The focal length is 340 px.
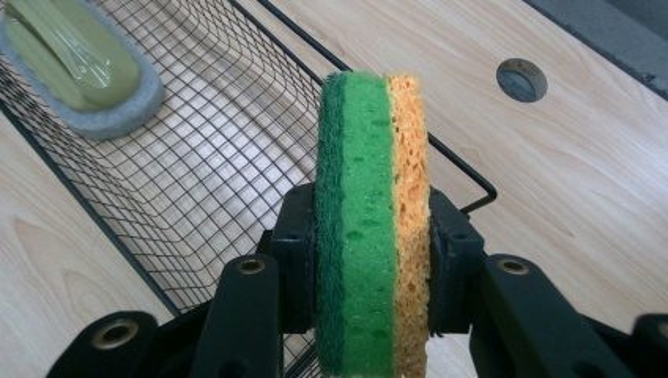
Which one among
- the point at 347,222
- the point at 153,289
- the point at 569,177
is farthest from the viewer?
the point at 569,177

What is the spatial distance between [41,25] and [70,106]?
0.178 ft

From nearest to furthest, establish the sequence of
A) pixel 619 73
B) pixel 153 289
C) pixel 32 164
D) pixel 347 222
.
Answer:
pixel 347 222 → pixel 153 289 → pixel 32 164 → pixel 619 73

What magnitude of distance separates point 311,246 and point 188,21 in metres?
0.310

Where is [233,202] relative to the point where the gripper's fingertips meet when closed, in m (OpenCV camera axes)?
(-0.085, 0.004, 0.148)

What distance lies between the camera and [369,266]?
0.074m

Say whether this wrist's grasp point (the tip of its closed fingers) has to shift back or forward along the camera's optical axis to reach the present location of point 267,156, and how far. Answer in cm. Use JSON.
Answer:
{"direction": "forward", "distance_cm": 16.1}

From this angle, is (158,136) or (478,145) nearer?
(158,136)

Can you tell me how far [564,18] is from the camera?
1.112 m

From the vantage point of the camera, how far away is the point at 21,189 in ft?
0.828

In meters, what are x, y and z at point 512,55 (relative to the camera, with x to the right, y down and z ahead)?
(0.174, -0.128, 0.329)

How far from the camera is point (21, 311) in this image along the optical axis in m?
0.227

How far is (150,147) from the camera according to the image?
0.269 meters

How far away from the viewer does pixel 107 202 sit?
25.4 centimetres

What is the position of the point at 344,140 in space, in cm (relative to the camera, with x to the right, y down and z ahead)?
(0.2, -1.1, 7.9)

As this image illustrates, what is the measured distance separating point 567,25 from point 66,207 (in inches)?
55.11

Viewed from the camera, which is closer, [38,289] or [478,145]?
[38,289]

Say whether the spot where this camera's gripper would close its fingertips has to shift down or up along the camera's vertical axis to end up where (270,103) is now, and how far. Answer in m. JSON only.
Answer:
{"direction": "up", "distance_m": 0.079}

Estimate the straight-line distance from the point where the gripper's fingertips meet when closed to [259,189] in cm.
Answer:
16.7

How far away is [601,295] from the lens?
0.263m

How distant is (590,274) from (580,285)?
13 millimetres

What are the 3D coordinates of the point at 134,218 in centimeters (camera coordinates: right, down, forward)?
(-14.7, 2.2, 25.2)

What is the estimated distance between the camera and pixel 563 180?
29.2 cm

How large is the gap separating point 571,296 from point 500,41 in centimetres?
23.9

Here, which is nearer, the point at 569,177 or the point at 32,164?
the point at 32,164

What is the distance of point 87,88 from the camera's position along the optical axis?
238mm

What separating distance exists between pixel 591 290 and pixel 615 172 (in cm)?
11.0
